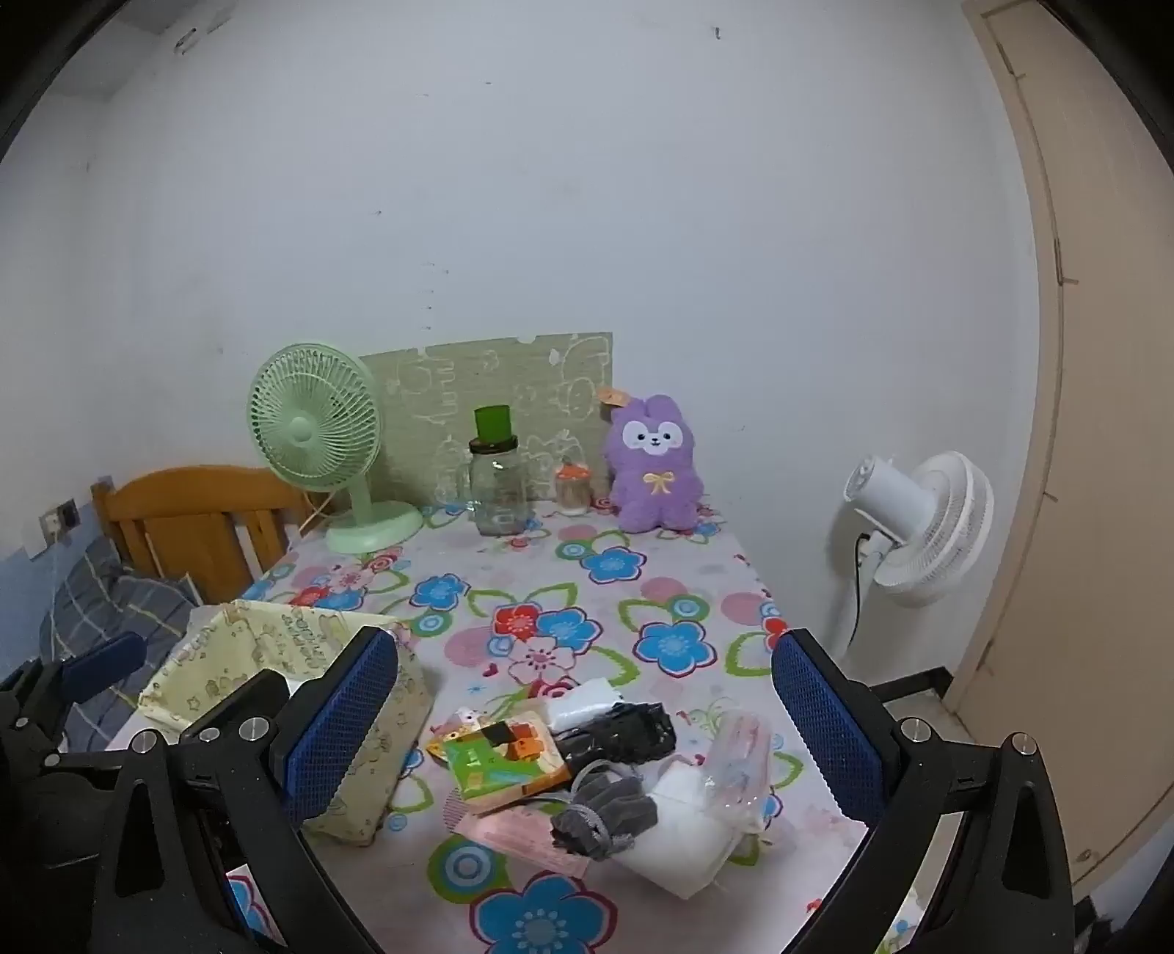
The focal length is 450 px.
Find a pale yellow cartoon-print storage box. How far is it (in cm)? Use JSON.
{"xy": [246, 637], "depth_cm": 33.4}
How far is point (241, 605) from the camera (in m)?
0.331
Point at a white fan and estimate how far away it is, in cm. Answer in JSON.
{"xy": [931, 518], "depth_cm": 59.3}
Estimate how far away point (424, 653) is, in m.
0.425
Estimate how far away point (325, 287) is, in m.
0.657
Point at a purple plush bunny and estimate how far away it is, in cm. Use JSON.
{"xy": [658, 488], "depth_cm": 64.7}
